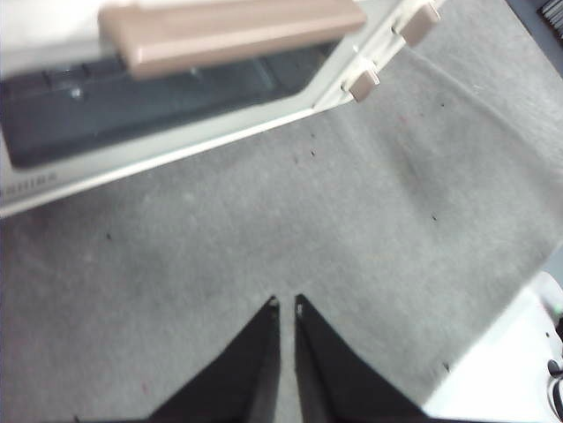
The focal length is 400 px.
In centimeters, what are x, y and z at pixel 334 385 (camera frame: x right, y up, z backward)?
(1.0, -3.2, -7.4)

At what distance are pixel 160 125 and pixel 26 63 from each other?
133 millimetres

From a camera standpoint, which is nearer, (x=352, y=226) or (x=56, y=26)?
(x=56, y=26)

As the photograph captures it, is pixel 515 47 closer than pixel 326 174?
No

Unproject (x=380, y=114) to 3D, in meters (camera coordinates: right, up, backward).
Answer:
(0.123, 0.120, -0.495)

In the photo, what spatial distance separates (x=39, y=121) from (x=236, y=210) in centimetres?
16.3

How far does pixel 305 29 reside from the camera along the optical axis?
194 mm

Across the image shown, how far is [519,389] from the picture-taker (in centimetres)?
42.3

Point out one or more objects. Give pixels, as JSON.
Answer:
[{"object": "oven", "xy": [175, 114]}]

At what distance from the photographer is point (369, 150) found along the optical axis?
1.516 feet

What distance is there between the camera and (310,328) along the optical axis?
0.097 metres

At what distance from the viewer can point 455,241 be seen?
0.467m

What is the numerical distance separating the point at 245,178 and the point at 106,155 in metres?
0.136

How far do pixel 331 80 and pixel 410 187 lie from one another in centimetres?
17.7

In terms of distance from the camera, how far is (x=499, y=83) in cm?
64.8

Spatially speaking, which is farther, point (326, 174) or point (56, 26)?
point (326, 174)

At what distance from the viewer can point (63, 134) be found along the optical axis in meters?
0.289

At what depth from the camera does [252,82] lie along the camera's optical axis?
386 mm
